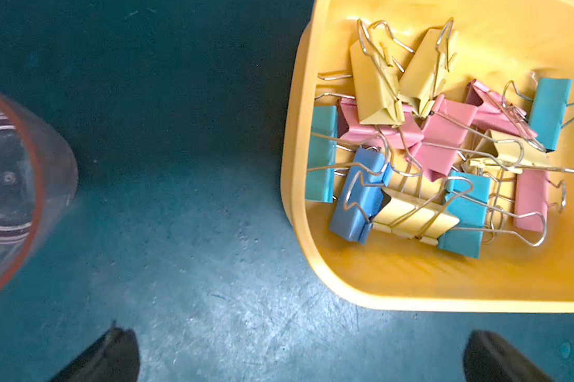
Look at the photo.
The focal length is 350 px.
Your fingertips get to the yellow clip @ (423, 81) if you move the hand 2.9 in to the right, 1.1 in up and 5.7 in forward.
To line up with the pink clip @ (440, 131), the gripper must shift right.
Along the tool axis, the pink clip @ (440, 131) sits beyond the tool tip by 5.5 in.
